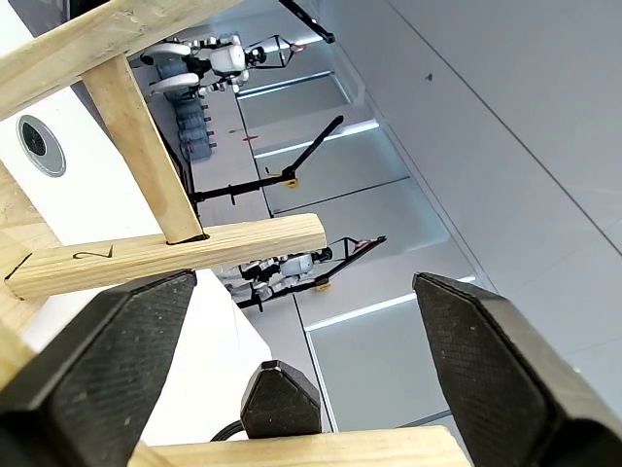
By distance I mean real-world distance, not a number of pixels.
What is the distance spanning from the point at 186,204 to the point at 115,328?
4.45 inches

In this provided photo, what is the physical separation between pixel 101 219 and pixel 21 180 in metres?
0.100

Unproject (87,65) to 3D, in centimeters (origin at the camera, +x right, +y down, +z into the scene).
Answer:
(-9.4, -8.0, 12.4)

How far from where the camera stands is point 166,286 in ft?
0.274

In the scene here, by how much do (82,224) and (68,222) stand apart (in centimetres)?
1.8

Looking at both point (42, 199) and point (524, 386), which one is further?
point (42, 199)

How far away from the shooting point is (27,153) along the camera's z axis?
0.231 metres

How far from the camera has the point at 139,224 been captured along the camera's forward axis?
39.2cm

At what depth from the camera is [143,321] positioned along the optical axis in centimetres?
7.1

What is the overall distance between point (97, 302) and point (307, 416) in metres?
0.106

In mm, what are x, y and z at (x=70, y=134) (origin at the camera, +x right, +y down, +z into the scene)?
(-239, -120, 294)

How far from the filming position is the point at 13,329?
0.165 metres

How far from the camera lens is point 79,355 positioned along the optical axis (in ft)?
0.169

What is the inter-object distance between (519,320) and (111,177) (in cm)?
41.4

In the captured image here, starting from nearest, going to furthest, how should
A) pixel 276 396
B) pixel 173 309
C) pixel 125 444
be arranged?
1. pixel 125 444
2. pixel 173 309
3. pixel 276 396

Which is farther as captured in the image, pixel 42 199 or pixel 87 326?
pixel 42 199

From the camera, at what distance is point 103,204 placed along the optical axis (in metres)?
0.324

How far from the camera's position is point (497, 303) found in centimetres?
6.8

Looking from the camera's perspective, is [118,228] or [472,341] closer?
[472,341]

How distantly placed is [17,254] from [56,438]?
7.67 inches

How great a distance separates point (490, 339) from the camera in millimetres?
62

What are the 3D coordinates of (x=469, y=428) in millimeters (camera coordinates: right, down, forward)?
(37, 41, 69)

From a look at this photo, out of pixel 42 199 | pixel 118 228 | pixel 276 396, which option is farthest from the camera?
pixel 118 228
